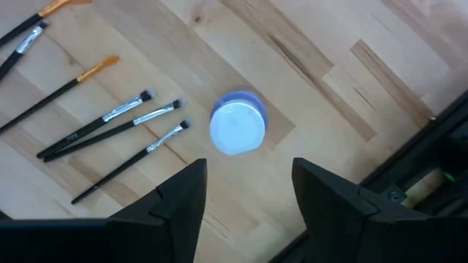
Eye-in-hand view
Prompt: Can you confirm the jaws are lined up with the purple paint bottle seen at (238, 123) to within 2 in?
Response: yes

